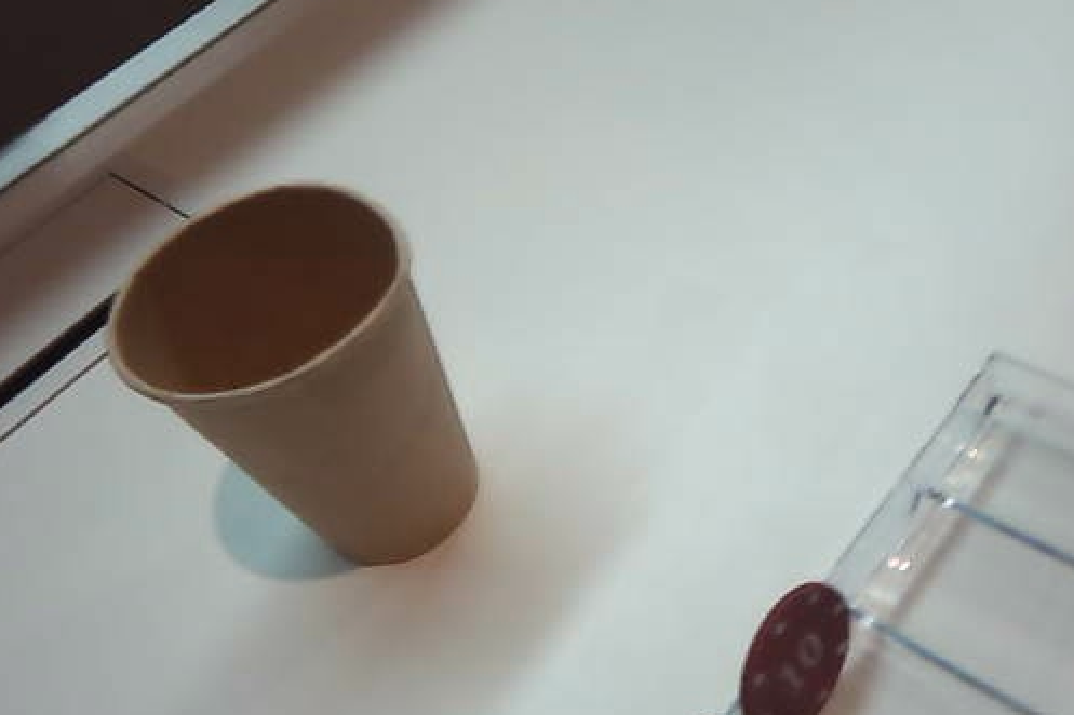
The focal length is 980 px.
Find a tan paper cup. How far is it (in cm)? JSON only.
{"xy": [310, 383], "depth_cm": 21.9}
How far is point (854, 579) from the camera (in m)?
0.256
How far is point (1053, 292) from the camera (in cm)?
30.2
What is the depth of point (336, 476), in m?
0.250
